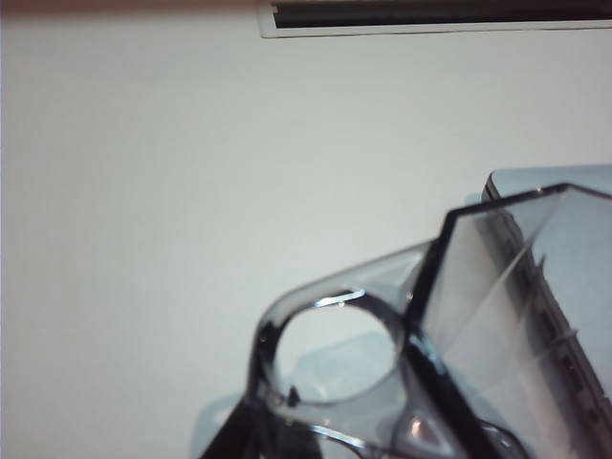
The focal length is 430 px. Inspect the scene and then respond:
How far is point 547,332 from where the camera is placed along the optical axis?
18.3 centimetres

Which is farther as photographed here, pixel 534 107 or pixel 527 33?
pixel 527 33

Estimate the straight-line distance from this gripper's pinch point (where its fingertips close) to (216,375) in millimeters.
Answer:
85

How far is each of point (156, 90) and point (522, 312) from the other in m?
0.270

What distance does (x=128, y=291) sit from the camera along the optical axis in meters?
0.196

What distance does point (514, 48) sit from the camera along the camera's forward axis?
0.374m

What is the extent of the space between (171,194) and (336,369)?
0.425 ft

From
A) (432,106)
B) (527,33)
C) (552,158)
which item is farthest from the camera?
(527,33)

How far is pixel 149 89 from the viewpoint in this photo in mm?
308

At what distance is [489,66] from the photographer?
0.351 metres

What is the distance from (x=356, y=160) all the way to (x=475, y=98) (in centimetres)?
11.9

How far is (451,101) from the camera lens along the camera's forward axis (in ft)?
1.025

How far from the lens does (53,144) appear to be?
0.263m

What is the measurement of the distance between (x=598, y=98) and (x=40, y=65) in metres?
0.417

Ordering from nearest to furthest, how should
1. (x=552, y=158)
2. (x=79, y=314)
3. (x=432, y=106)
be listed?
(x=79, y=314)
(x=552, y=158)
(x=432, y=106)

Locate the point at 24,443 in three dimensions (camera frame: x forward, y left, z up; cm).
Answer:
(15.3, 10.2, -7.5)

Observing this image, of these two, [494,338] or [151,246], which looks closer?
[494,338]

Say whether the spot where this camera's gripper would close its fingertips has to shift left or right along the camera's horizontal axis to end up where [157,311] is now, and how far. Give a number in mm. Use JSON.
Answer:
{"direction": "left", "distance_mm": 59}

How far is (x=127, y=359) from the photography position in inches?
6.89

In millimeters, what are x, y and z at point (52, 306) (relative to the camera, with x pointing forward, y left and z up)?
(190, 114, -33)

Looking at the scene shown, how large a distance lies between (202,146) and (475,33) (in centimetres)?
27.6

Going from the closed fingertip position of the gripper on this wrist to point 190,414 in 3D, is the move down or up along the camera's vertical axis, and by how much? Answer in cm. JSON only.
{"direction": "down", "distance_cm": 3.0}

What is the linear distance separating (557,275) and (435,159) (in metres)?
0.108

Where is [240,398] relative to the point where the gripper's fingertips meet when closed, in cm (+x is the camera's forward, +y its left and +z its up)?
(7.1, 1.9, -2.6)

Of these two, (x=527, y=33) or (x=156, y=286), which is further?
(x=527, y=33)

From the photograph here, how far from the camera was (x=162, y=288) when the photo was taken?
0.650 ft

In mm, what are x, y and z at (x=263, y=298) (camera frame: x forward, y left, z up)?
(196, 23, -31)
